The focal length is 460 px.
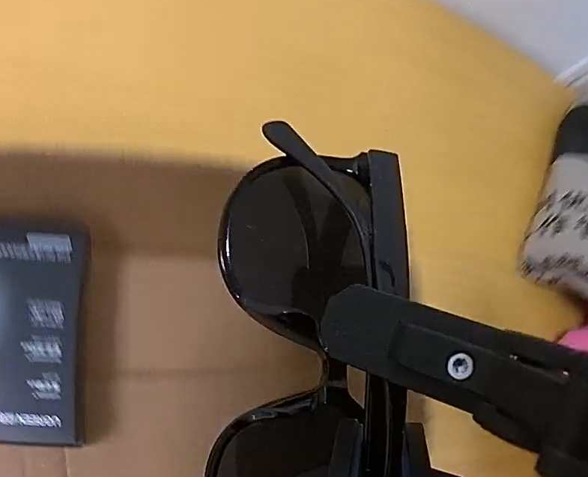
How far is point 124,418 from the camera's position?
0.23 meters

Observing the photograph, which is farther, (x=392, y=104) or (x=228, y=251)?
(x=392, y=104)

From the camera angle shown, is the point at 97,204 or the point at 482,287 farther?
the point at 482,287

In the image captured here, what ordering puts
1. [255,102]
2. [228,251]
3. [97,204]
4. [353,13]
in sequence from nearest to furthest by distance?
[228,251] → [97,204] → [255,102] → [353,13]

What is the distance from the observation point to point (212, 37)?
15.44 inches

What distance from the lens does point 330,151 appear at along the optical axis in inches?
15.64

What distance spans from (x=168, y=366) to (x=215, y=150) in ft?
0.56

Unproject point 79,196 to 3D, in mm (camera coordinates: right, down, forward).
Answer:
(-117, -26, 231)

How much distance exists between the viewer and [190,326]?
268 mm

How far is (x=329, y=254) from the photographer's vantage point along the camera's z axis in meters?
0.13

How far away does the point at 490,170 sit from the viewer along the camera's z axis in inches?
19.28

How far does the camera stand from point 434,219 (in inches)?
16.46

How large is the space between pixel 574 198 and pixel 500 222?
87 mm

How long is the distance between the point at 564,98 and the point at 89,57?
691mm

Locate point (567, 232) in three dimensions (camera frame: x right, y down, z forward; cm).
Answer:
(26.3, -1.3, 39.2)

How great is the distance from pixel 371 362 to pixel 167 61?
1.142 feet

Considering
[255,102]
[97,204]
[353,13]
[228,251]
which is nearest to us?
[228,251]

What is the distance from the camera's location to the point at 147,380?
0.25m

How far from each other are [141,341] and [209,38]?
0.905 ft

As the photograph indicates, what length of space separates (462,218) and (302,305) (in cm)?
35.3

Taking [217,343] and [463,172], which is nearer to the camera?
[217,343]

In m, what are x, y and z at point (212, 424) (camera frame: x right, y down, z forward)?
(-0.050, 0.105, 0.249)

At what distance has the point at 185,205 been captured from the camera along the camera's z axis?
24.0 centimetres
